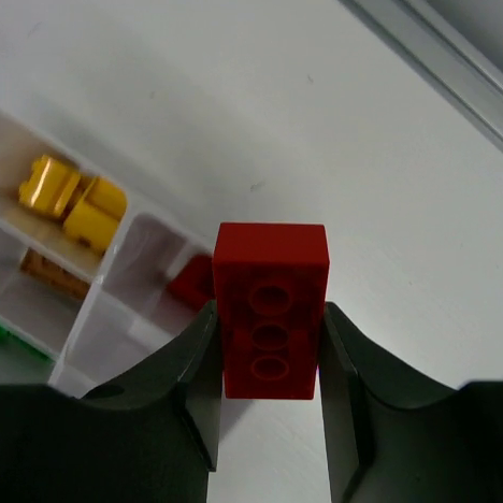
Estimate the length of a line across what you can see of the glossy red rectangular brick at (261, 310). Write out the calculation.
Real size ≈ 3.1 cm
Endpoints: (218, 310), (322, 310)
Apparent size = 322 − 218 = 104 px
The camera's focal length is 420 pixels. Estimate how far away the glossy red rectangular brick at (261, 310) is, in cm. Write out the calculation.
Distance = focal length × real size / apparent size = 420 × 3.1 / 104 = 12.5 cm
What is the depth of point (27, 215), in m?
0.240
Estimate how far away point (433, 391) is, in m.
0.071
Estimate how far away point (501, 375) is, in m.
0.322
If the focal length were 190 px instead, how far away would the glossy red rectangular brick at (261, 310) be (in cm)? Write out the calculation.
Distance = focal length × real size / apparent size = 190 × 3.1 / 104 = 5.7 cm
